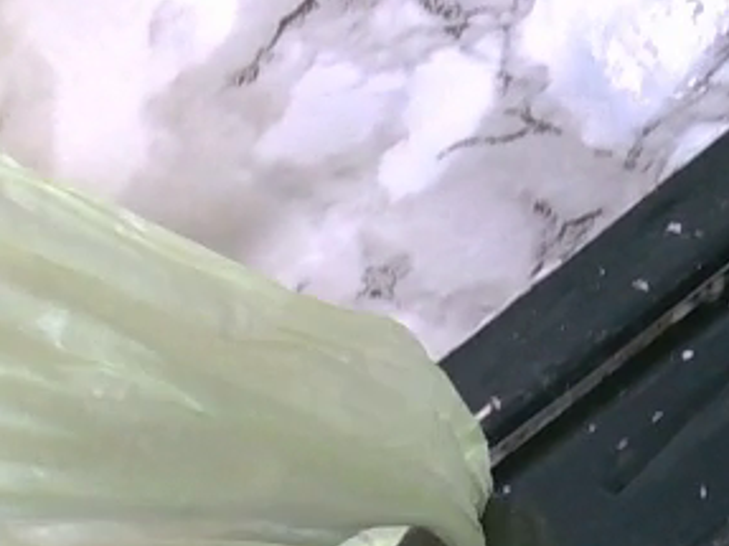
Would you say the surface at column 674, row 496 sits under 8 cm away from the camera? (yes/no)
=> no
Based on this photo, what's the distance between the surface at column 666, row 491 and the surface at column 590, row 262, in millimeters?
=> 54 mm
